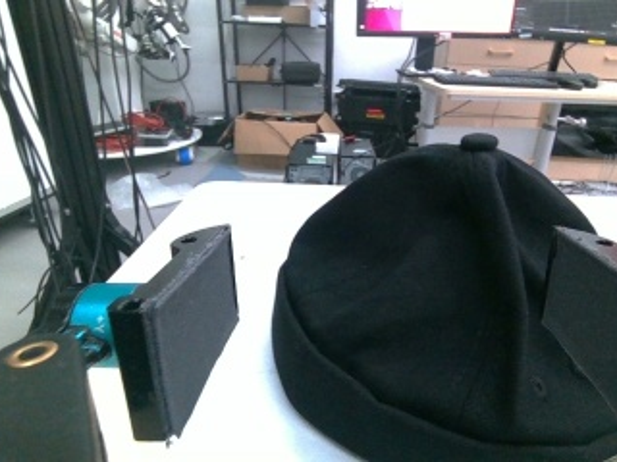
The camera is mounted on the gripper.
**Question:** Is the spot at pixel (x=407, y=114) or the spot at pixel (x=430, y=376) the nearer one?
**Answer:** The spot at pixel (x=430, y=376).

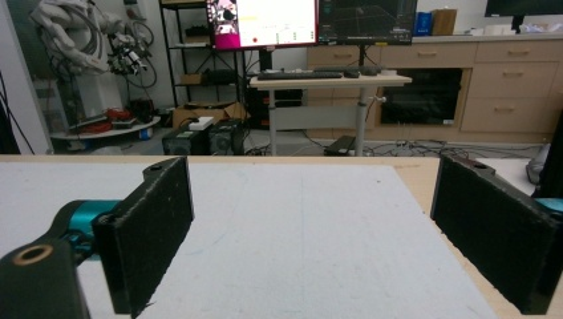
**Question:** Is the spot at pixel (x=331, y=76) or the spot at pixel (x=546, y=19) the nearer one?
**Answer:** The spot at pixel (x=331, y=76).

